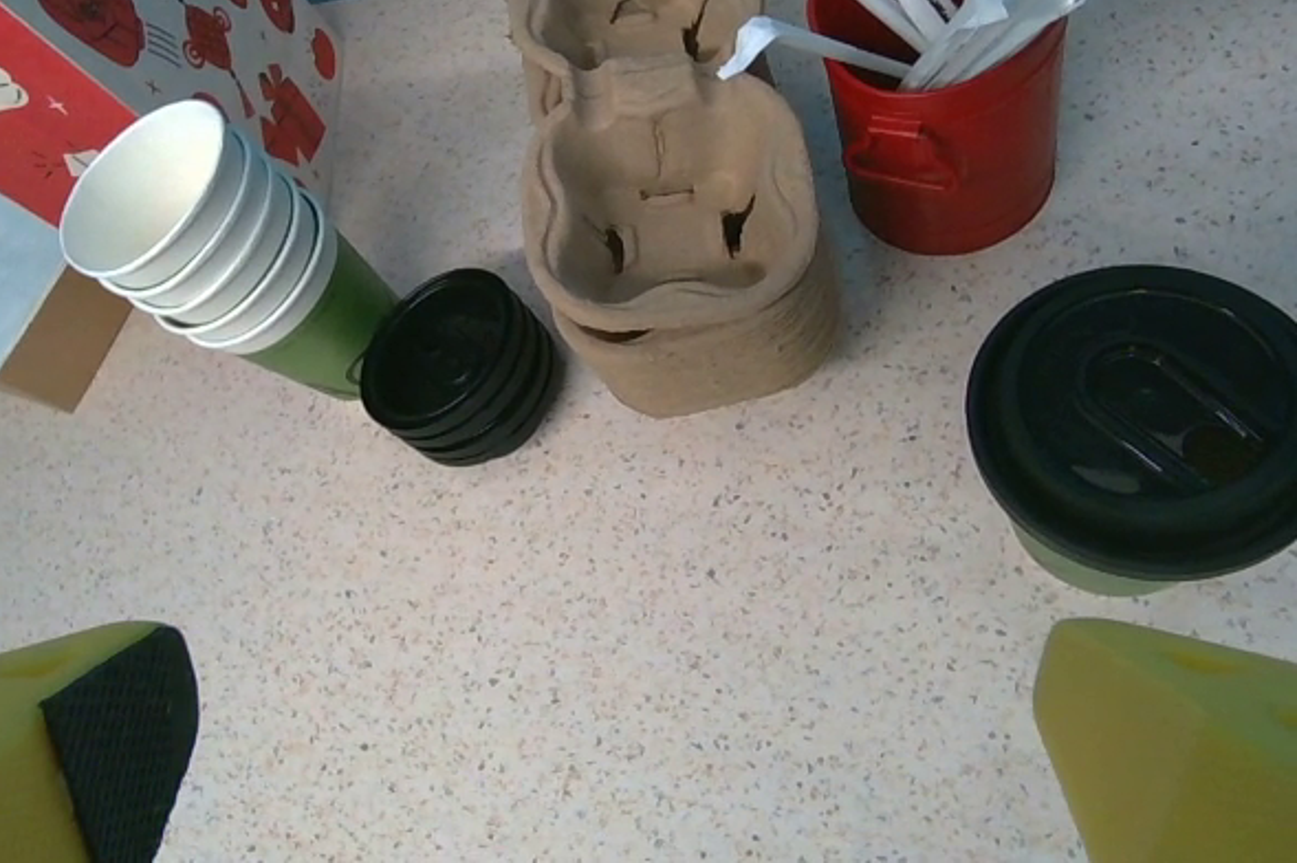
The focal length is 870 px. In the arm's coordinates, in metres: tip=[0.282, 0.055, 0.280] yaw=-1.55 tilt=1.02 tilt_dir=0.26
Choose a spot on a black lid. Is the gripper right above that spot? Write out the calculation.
Black lid: at (1132, 395)
Where the gripper would land: (882, 779)
Gap right in the picture ~ 0.092 m
Gap up in the picture ~ 0.083 m
Picture right, in the arm's axes = (cos(yaw), sin(yaw)) = (cos(-1.55), sin(-1.55)) = (0.021, -1.000)
Picture up, in the arm's axes = (-sin(yaw), cos(yaw)) = (1.000, 0.021)
Move = gap right * picture right + gap up * picture up = 0.092 * (0.021, -1.000) + 0.083 * (1.000, 0.021) = (0.085, -0.090) m
Goal = tip + move = (0.282, 0.055) + (0.085, -0.090) = (0.367, -0.035) m
Distance to move = sqrt(0.085**2 + (-0.090)**2) = 0.124 m
Lined up (within 0.02 m)? 0.124 >= 0.02, so no
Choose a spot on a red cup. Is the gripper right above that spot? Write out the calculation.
Red cup: at (952, 164)
Where the gripper would land: (882, 779)
Gap right in the picture ~ 0.068 m
Gap up in the picture ~ 0.205 m
Picture right, in the arm's axes = (cos(yaw), sin(yaw)) = (cos(-1.55), sin(-1.55)) = (0.021, -1.000)
Picture up, in the arm's axes = (-sin(yaw), cos(yaw)) = (1.000, 0.021)
Move = gap right * picture right + gap up * picture up = 0.068 * (0.021, -1.000) + 0.205 * (1.000, 0.021) = (0.206, -0.064) m
Goal = tip + move = (0.282, 0.055) + (0.206, -0.064) = (0.488, -0.009) m
Distance to move = sqrt(0.206**2 + (-0.064)**2) = 0.216 m
Lined up (within 0.02 m)? 0.216 >= 0.02, so no
